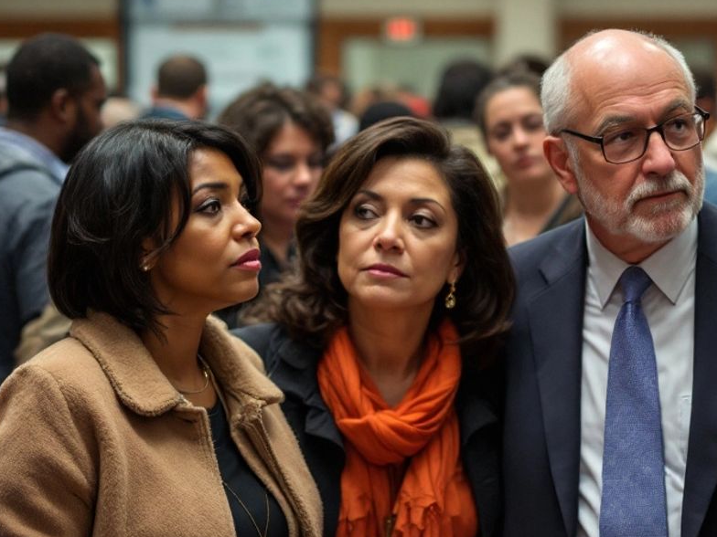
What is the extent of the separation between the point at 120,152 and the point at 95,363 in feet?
1.31

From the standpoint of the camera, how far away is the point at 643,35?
281cm

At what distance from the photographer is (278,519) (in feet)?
8.03

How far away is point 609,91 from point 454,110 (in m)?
3.72

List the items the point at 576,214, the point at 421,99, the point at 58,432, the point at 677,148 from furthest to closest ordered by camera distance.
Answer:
the point at 421,99 > the point at 576,214 > the point at 677,148 > the point at 58,432

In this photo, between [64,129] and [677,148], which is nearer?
[677,148]

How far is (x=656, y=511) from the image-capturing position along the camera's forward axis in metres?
2.42

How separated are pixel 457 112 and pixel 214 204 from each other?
13.0 ft

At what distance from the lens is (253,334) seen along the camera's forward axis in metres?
2.91

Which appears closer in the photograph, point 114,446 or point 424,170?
point 114,446

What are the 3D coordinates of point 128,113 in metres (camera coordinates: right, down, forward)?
(-1.35, -0.91, 7.85)

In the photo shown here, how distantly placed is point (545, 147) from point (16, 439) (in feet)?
4.25

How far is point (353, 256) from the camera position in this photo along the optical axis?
2.75 metres

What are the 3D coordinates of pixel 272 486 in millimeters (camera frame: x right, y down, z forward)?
(-159, 405, 2475)

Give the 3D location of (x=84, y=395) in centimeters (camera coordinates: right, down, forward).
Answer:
(-46, 22, 227)

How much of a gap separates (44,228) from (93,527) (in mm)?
1754

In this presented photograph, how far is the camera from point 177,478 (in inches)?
91.4

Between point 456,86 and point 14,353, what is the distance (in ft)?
10.3

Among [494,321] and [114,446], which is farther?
[494,321]

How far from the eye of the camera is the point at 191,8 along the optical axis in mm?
12266

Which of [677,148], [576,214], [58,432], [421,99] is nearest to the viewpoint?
[58,432]

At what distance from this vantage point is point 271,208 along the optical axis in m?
4.24

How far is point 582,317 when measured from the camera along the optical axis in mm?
2674
